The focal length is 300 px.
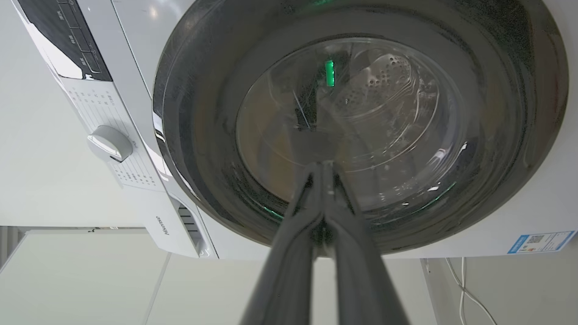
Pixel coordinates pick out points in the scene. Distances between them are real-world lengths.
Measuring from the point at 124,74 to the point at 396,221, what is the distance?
451 millimetres

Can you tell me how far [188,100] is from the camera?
337 millimetres

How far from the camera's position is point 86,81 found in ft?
1.356

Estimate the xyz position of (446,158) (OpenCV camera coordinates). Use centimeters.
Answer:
(22.5, -0.5, 41.1)

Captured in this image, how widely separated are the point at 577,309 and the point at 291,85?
714 mm

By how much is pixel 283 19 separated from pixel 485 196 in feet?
1.199

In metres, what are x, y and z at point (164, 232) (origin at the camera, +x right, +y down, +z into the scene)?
(-0.231, 0.130, 0.588)

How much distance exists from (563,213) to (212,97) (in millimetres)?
598

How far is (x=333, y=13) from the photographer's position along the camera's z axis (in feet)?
0.874

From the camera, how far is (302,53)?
1.026 ft

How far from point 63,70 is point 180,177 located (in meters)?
0.204

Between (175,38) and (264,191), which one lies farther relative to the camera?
(264,191)

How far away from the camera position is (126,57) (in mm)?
378

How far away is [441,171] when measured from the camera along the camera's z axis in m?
0.426

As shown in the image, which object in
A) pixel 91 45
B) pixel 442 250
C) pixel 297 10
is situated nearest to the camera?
pixel 297 10

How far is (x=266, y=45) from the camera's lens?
11.52 inches

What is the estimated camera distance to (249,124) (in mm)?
393

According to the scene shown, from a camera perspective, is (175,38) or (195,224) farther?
(195,224)

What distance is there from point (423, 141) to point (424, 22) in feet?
0.641

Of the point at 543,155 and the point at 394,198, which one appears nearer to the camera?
the point at 543,155

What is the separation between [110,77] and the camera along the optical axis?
0.401 meters

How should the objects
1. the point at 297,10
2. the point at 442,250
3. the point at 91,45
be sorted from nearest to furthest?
the point at 297,10 → the point at 91,45 → the point at 442,250

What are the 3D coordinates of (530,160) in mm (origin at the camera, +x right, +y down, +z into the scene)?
(308, -2, 351)
